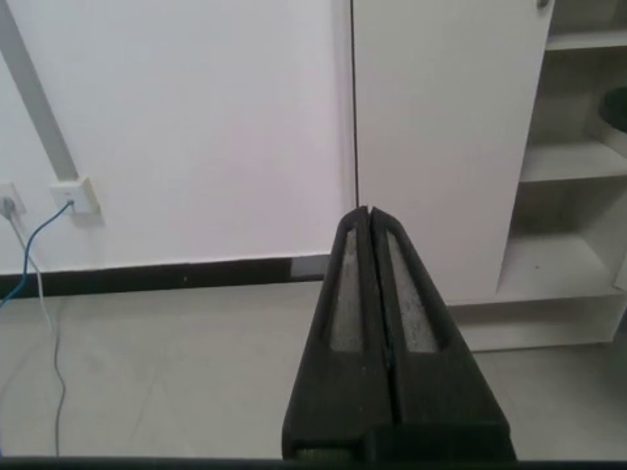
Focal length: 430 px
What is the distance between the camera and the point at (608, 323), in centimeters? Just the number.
74.3
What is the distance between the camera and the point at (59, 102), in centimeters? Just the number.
74.8
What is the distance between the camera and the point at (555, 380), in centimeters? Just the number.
71.1
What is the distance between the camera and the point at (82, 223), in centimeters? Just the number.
86.3
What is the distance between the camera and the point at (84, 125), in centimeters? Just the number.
76.8
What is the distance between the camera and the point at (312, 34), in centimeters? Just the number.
69.1
